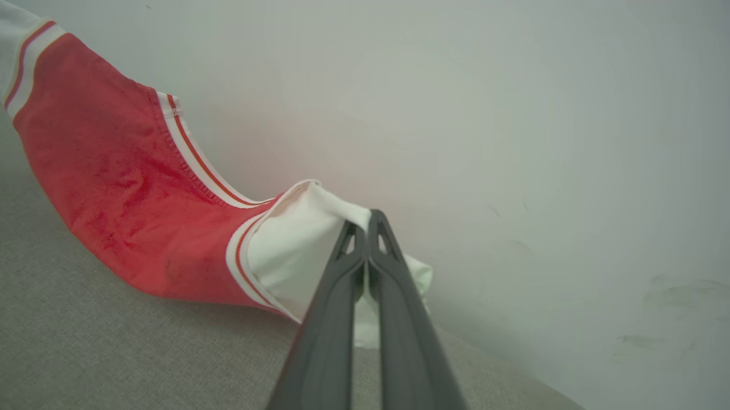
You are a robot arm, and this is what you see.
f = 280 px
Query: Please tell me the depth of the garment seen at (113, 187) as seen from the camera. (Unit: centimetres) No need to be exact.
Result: 22 cm
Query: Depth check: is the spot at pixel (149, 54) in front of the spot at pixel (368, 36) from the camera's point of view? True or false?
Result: false
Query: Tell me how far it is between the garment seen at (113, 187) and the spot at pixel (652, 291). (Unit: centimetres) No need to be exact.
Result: 58 cm
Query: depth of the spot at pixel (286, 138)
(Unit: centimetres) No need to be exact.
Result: 40 cm
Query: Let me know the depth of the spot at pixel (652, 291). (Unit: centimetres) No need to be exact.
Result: 32 cm
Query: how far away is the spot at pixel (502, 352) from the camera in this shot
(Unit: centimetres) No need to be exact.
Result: 44 cm
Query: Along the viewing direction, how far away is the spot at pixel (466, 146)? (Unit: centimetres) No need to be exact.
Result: 32 cm
